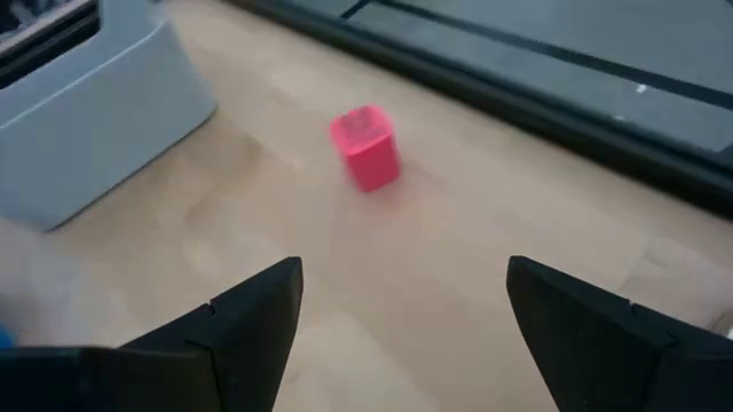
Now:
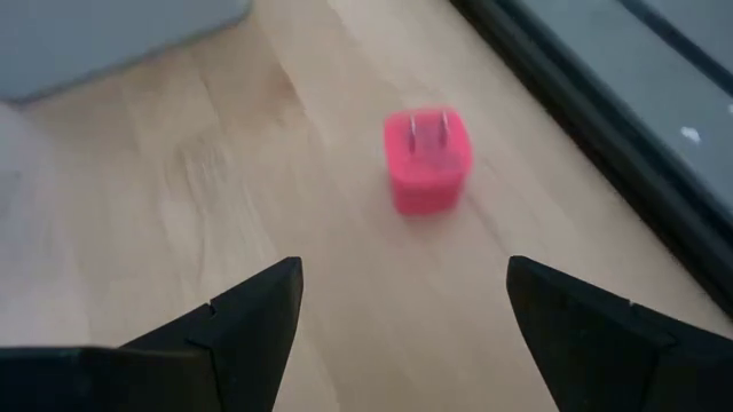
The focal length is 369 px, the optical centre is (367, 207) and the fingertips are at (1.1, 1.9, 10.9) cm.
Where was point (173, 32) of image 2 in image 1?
[166, 137]
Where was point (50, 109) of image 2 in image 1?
[83, 222]
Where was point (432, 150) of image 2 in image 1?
[365, 130]
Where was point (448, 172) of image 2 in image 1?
[380, 137]
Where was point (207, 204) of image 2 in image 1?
[221, 238]
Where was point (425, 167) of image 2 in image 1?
[363, 140]
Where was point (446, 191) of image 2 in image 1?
[384, 149]
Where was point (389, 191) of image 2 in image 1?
[349, 176]
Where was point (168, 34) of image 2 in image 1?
[163, 140]
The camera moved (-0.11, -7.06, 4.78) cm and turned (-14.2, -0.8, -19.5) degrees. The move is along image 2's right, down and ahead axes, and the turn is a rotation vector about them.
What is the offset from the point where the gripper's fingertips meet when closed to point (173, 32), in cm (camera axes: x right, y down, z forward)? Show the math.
Same point in image 1: (166, 137)
Lens distortion: small
With the camera's turn undone = (166, 137) rotated by (14.2, 0.8, 19.5) degrees = (206, -34)
Disparity in y = -34 − 32 = -66 px
Pixels from centre = -34 − 207 = -241 px
Depth = (focal length × move down − pixels from centre × move ahead) ÷ disparity = (369 × (-7.06) − (-241) × 4.78) ÷ (-66) = (-2605.14 − (-1151.98)) ÷ (-66) = -1453.16 ÷ (-66) = 22.0 cm
Right of the camera ≈ -11.7 cm
Down from the camera ≈ -10.6 cm
Offset = (right, down, depth) − fingertips = (-11.7, -10.6, 22.0) − (1.1, 1.9, 10.9) = (-12.8, -12.5, 11.1) cm
Between the fingers? no
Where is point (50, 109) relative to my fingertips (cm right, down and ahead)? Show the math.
Same point in image 1: (83, 222)
Lens distortion: small
With the camera's turn undone = (83, 222) rotated by (14.2, 0.8, 19.5) degrees = (104, 31)
Disparity in y = 31 − 109 = -78 px
Pixels from centre = 31 − 207 = -176 px
Depth = (focal length × move down − pixels from centre × move ahead) ÷ disparity = (369 × (-7.06) − (-176) × 4.78) ÷ (-78) = (-2605.14 − (-841.28)) ÷ (-78) = -1763.86 ÷ (-78) = 22.6 cm
Right of the camera ≈ -19.7 cm
Down from the camera ≈ -6.1 cm
Offset = (right, down, depth) − fingertips = (-19.7, -6.1, 22.6) − (1.1, 1.9, 10.9) = (-20.8, -8.0, 11.7) cm
Between the fingers? no
